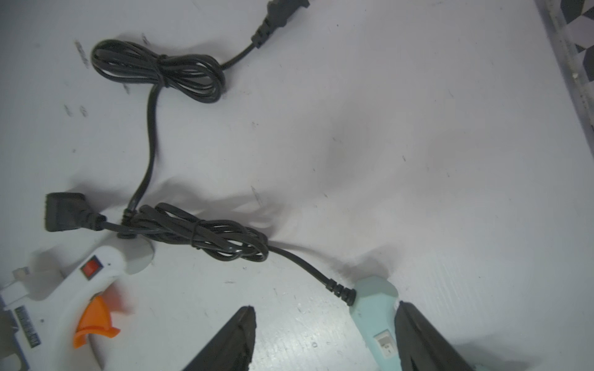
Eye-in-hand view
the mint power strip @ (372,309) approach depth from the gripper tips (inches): 1
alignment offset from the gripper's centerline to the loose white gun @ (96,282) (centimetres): 15 to the left / 3 down
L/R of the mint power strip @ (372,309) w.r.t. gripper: right
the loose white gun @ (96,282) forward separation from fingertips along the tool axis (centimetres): 4
